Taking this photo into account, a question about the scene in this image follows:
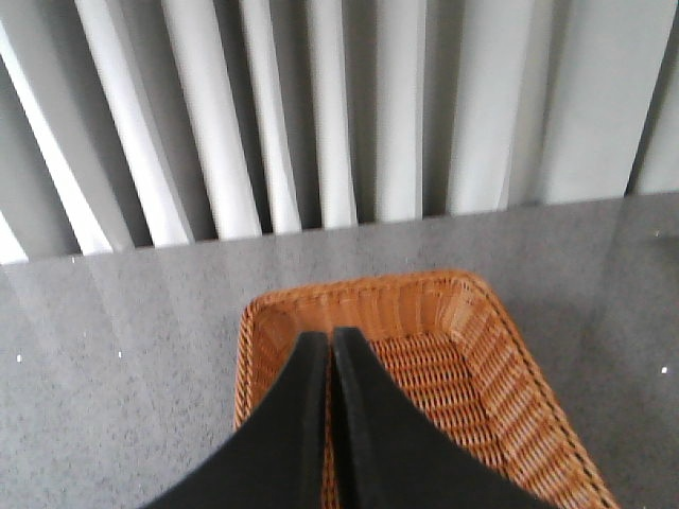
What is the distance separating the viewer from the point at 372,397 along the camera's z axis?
0.270 ft

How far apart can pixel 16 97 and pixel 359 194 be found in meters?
0.444

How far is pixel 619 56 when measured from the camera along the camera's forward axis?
634 millimetres

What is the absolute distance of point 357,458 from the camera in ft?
0.230

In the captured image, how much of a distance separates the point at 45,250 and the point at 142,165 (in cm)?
20.6

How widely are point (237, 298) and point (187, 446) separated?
0.642 ft

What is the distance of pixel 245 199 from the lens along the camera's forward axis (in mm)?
709

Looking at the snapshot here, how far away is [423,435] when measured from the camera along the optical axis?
0.072 m

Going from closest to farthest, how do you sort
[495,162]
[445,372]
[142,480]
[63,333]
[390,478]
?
[390,478] < [142,480] < [445,372] < [63,333] < [495,162]

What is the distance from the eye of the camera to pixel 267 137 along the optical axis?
65.5 cm

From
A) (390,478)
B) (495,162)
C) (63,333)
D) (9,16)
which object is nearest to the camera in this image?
(390,478)

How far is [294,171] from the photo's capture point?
0.697 meters

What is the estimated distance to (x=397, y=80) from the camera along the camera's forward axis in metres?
0.628

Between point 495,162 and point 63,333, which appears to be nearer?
point 63,333

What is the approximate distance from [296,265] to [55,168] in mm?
315

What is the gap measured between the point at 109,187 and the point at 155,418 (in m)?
0.326

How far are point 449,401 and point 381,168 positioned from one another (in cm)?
34.1

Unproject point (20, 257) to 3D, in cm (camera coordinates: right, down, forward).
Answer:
(-43.3, 3.5, 71.1)

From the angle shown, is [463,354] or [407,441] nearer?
[407,441]

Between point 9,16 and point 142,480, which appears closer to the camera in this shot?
point 142,480

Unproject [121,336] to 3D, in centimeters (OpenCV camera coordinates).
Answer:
(-24.5, 11.8, 58.6)

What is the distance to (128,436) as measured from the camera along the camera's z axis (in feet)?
1.576

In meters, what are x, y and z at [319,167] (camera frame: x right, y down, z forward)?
(-0.027, -0.086, 0.699)
